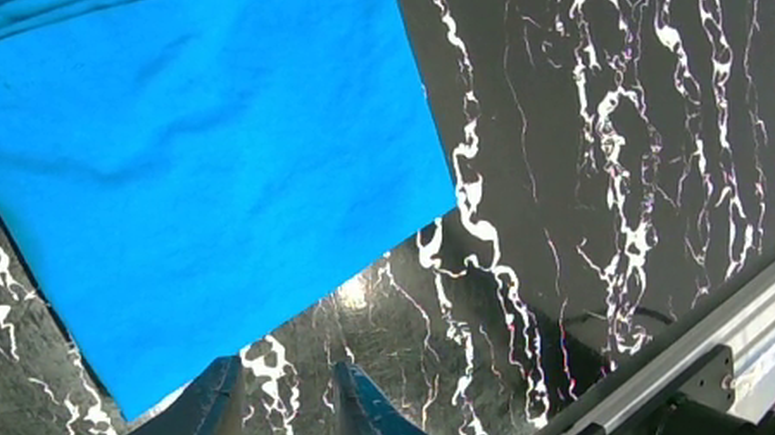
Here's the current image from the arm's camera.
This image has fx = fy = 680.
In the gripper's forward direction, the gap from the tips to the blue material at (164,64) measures 18.9 cm.
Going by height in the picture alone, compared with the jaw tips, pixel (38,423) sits lower.
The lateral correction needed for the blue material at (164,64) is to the left.
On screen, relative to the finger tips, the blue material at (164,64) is higher.
